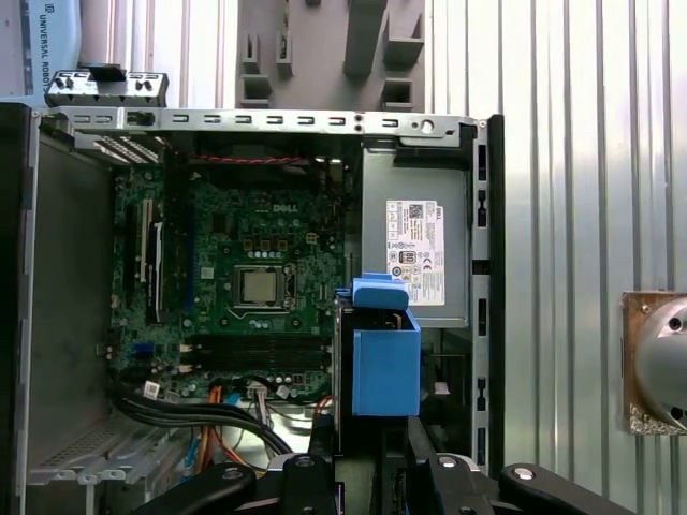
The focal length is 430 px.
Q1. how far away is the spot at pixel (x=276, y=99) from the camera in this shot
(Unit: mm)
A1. The depth is 466 mm.

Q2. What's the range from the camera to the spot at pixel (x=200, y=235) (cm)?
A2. I'd estimate 44.8 cm.

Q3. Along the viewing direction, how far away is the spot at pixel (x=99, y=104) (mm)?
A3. 335 mm, roughly.

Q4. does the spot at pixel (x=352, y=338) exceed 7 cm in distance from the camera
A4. Yes.

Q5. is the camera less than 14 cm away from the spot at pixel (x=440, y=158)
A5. No.

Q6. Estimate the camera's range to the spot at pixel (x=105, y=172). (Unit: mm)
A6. 431 mm, roughly.

